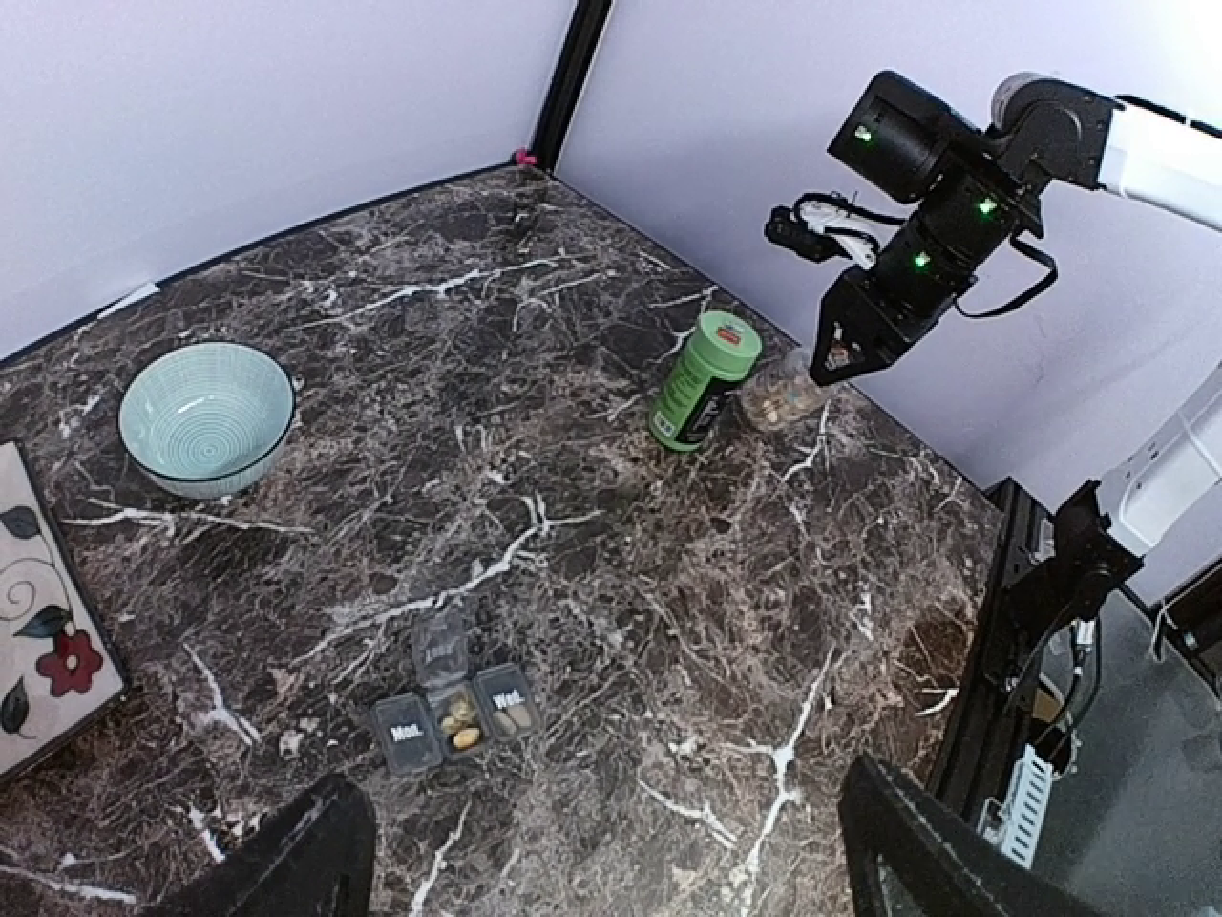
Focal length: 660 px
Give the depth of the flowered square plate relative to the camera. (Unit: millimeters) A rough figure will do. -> The flowered square plate appears at a camera distance of 255mm.
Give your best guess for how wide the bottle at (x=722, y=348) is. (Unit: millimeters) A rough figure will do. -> For the bottle at (x=722, y=348), the width is 45mm.
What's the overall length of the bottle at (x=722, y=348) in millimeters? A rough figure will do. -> In the real world, the longest dimension of the bottle at (x=722, y=348) is about 114mm.
